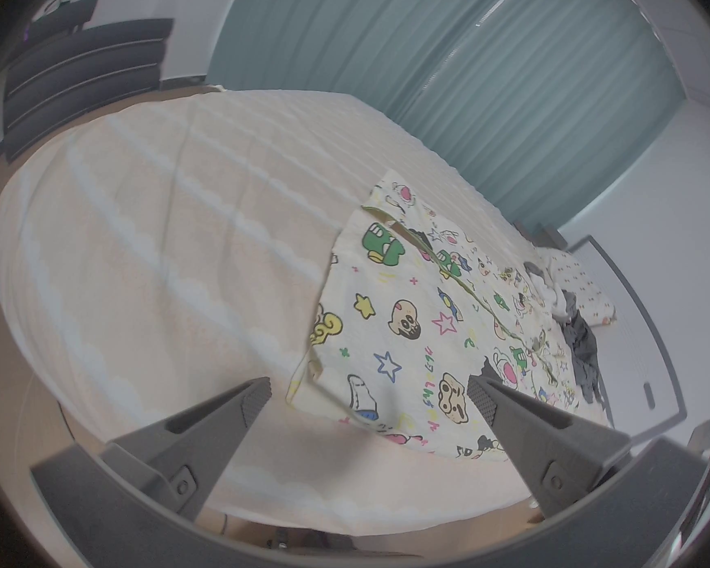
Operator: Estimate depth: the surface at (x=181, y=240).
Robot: 5.3 inches
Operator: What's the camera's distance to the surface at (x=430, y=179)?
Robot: 23.6 inches
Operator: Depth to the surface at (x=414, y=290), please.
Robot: 9.1 inches
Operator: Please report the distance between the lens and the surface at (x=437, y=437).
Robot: 5.8 inches
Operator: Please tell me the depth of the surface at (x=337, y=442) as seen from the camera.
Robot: 4.7 inches
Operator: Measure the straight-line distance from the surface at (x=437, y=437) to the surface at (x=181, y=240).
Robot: 10.2 inches
